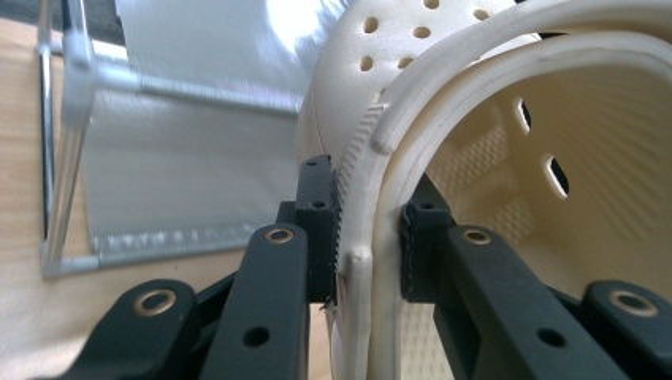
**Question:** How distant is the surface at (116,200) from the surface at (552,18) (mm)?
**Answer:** 352 mm

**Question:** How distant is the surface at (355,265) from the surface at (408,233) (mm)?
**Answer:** 15 mm

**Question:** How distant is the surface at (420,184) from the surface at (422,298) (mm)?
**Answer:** 29 mm

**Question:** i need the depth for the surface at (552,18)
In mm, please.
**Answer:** 79 mm

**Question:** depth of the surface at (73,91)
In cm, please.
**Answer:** 14.6 cm

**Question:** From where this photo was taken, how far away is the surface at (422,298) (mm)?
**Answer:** 85 mm

